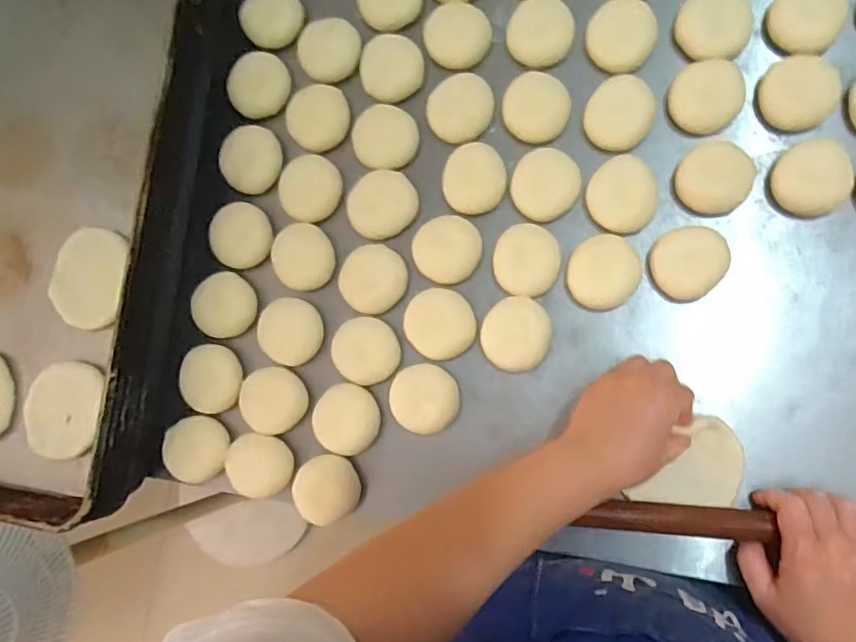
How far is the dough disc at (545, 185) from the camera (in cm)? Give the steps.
Edge pixels: (545, 147), (545, 222)
Physical size ≈ 7.2 cm
Apparent size = 222 − 147 = 75 px
Focal length ≈ 560 px
Depth = focal length × physical size / apparent size = 560 × 7.2 / 75 = 53.8 cm
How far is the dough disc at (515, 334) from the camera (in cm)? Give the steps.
Edge pixels: (515, 295), (515, 372)
Physical size ≈ 7.3 cm
Apparent size = 372 − 295 = 77 px
Depth = focal length × physical size / apparent size = 560 × 7.3 / 77 = 53.1 cm
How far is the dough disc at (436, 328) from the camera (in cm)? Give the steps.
Edge pixels: (402, 324), (477, 324)
Physical size ≈ 7.2 cm
Apparent size = 477 − 402 = 75 px
Depth = focal length × physical size / apparent size = 560 × 7.2 / 75 = 53.8 cm
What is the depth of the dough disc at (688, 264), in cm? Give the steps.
Edge pixels: (646, 262), (731, 262)
Physical size ≈ 7.6 cm
Apparent size = 731 − 646 = 85 px
Depth = focal length × physical size / apparent size = 560 × 7.6 / 85 = 50.1 cm
